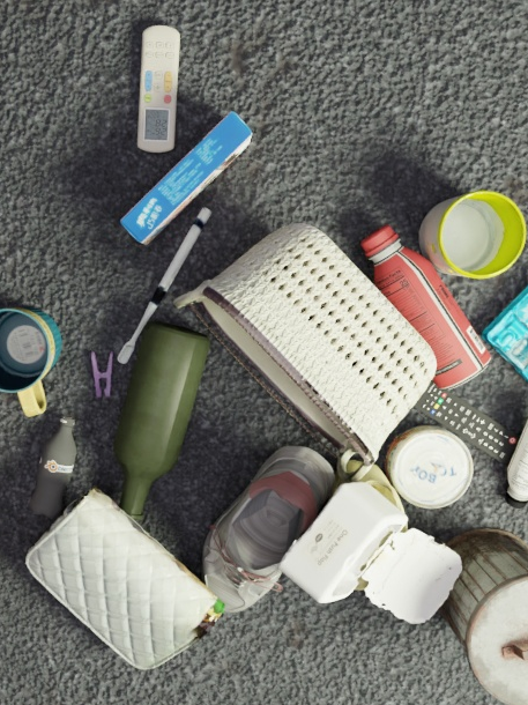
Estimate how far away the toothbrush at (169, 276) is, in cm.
112.0
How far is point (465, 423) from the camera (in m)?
1.12
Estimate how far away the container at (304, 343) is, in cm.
104.6
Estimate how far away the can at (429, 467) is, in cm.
112.3
